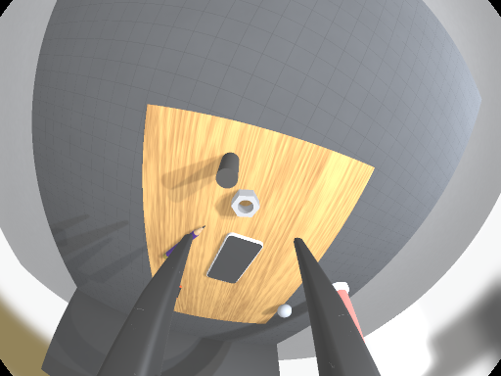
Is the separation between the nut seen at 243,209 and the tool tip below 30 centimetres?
yes

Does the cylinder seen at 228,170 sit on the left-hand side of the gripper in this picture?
yes

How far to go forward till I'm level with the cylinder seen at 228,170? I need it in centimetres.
About 8.6 centimetres, forward only.

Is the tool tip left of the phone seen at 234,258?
no

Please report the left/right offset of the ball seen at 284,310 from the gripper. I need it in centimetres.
10.3 centimetres to the right, more or less.

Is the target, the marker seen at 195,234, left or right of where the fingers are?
Left, as far as I can tell.

